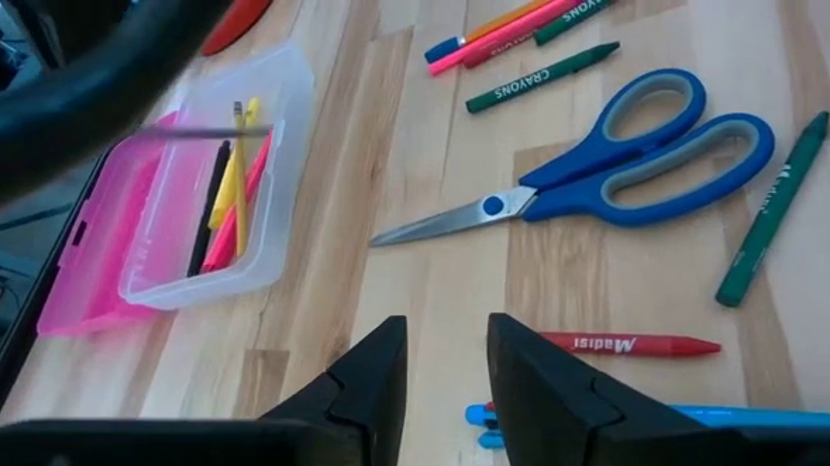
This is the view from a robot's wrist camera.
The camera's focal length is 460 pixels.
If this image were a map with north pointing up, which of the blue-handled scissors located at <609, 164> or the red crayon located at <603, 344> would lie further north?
the blue-handled scissors
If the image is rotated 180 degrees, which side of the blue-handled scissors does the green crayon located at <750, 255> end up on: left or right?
left
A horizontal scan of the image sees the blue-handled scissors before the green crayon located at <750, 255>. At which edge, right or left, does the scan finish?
right
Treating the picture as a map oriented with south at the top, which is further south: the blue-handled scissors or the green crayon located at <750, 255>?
the blue-handled scissors
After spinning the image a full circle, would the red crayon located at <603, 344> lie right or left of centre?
right
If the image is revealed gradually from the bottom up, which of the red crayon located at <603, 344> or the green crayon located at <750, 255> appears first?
the red crayon
